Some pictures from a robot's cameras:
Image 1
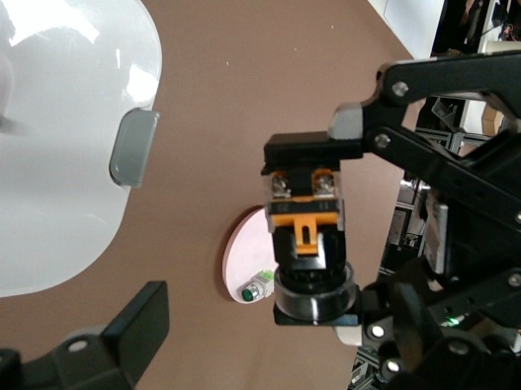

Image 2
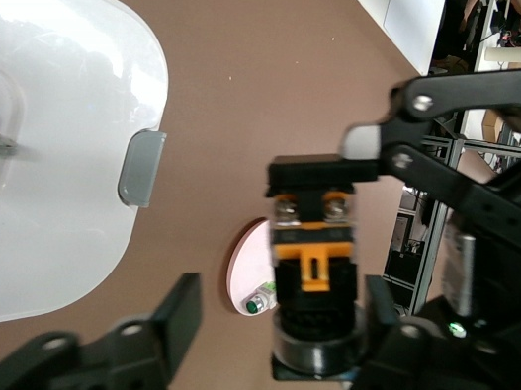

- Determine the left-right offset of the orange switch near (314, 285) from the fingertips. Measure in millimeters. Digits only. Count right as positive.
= 14
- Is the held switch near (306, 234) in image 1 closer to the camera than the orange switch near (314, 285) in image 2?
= nope
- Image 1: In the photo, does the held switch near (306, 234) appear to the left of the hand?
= nope
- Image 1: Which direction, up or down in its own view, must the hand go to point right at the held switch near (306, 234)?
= up
